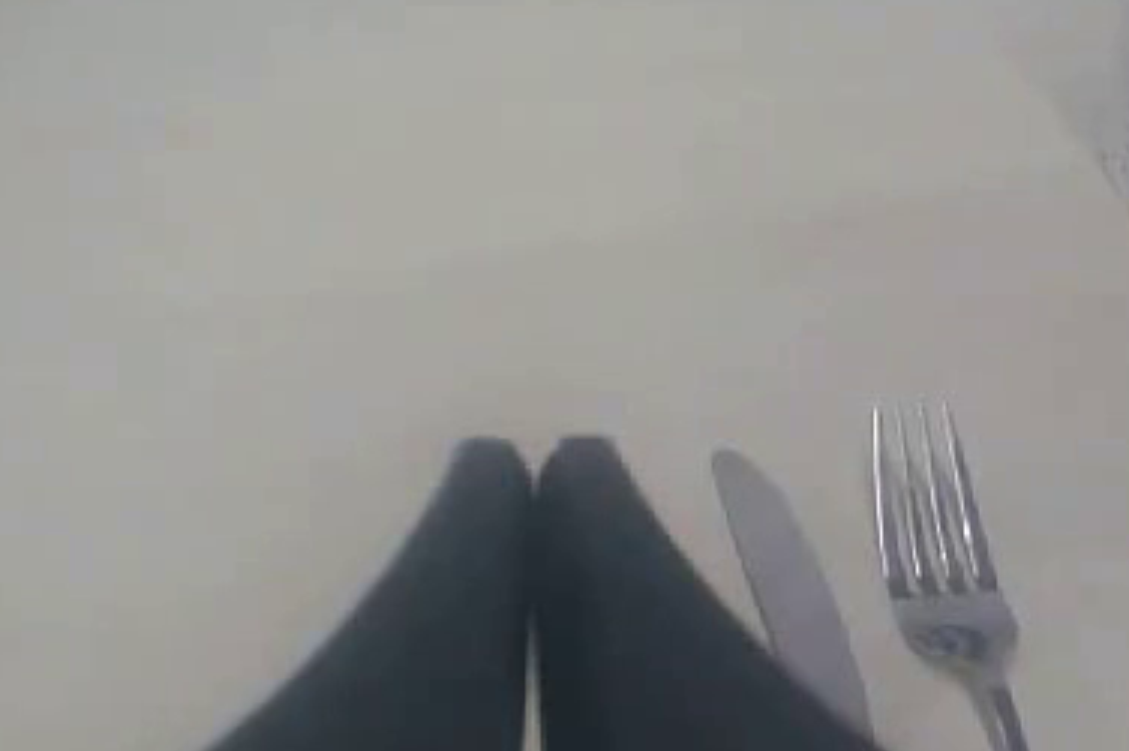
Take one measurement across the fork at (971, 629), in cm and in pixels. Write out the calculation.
Physical size ≈ 2.6 cm
Edge pixels: (911, 648), (1014, 616)
Apparent size = √((1014 − 911)² + (648 − 616)²) = 108 px
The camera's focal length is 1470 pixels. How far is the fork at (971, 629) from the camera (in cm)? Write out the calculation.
Distance from the camera = focal length × physical size ÷ apparent size = 1470 × 2.6 ÷ 108 = 35.4 cm
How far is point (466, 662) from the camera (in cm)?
7.9
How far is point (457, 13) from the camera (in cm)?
61.1
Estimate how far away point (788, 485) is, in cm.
37.7
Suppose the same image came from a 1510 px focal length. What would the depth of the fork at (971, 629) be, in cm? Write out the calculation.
Distance from the camera = focal length × physical size ÷ apparent size = 1510 × 2.6 ÷ 108 = 36.4 cm
